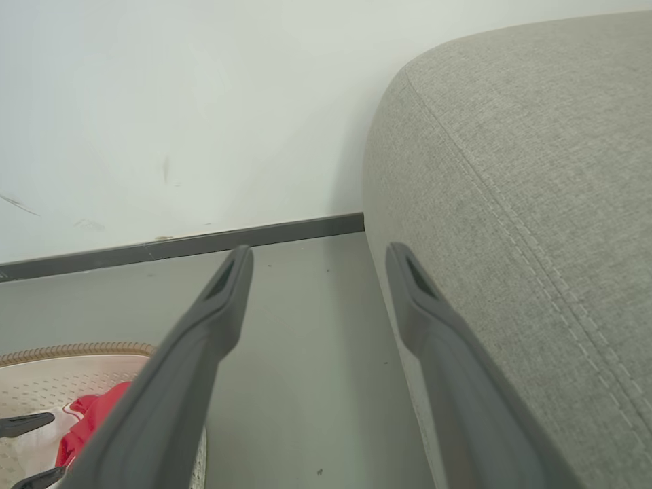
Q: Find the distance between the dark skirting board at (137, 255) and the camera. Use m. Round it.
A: approx. 0.59 m
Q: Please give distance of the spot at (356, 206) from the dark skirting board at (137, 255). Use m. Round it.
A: approx. 0.41 m
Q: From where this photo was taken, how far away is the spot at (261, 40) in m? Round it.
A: approx. 0.36 m
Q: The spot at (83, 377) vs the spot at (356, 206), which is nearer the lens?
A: the spot at (83, 377)
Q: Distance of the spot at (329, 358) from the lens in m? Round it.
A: approx. 0.46 m
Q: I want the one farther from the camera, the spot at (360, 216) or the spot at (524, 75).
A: the spot at (360, 216)
